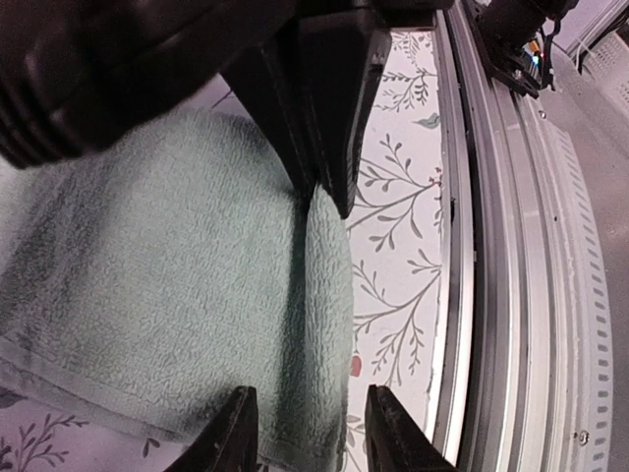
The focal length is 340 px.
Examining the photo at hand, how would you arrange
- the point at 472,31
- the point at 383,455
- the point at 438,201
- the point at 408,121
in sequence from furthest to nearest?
the point at 472,31, the point at 408,121, the point at 438,201, the point at 383,455

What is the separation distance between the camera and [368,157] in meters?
0.17

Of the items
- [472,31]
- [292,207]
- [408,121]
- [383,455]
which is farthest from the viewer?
[472,31]

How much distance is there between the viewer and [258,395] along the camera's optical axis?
0.331ft

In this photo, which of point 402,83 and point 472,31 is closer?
point 402,83

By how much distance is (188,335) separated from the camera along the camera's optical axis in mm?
102

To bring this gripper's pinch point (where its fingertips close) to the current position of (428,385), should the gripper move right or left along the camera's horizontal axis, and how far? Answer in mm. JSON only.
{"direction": "right", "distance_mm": 50}

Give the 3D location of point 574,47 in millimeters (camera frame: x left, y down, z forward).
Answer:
(-492, -343, 427)

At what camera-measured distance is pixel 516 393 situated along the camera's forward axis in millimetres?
137

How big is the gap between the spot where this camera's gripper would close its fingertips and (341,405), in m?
0.009

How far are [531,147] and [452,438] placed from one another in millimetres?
226

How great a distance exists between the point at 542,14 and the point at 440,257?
12.06 inches

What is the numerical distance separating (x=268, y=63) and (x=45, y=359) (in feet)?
0.38

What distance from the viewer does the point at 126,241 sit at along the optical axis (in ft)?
0.35

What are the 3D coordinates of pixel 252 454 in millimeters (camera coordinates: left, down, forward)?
(19, 70, 88)

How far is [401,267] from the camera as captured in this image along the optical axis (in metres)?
0.15

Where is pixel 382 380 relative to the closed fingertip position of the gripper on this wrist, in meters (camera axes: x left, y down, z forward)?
(-0.029, 0.009, 0.031)

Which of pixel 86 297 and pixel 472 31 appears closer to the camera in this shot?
pixel 86 297

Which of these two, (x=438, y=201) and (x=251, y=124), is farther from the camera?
(x=438, y=201)

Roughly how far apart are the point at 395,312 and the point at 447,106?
0.525ft

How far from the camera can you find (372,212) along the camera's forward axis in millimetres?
157

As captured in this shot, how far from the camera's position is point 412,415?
0.12 metres

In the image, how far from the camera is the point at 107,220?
0.355 ft

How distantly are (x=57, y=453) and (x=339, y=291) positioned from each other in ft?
0.40

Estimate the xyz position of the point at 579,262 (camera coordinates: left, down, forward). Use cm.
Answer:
(-19.6, 2.3, 19.1)

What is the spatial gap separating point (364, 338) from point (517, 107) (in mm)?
259

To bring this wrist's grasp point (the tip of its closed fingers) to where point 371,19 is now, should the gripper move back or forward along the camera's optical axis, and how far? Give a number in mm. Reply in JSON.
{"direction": "back", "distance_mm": 18}
